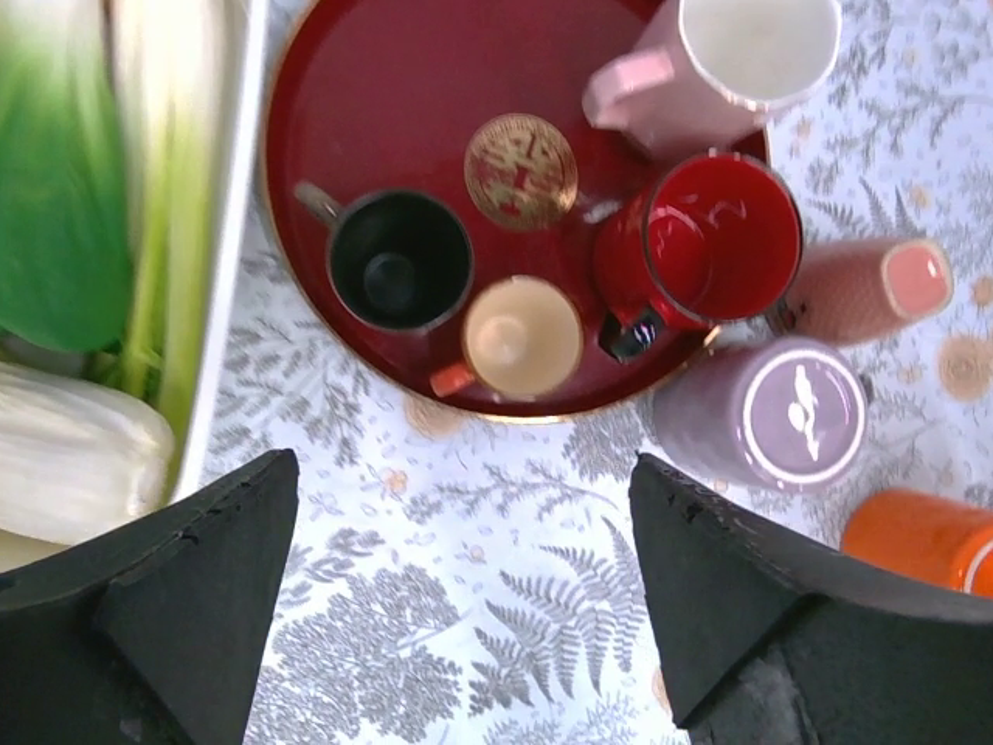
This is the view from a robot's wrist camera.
Query: If a reach ended at the lilac mug at [759, 418] instead of the orange mug at [970, 550], which way must the arm go to fix it, right or left?
Result: right
Query: If you stood facing the lens, would the orange mug at [970, 550] be on your right compared to the lilac mug at [759, 418]?
Result: no
Query: If rows were numbered upward starting from the bottom edge, which of the lilac mug at [759, 418] or the orange mug at [970, 550] would be in a higher-numbered row?
Result: the lilac mug
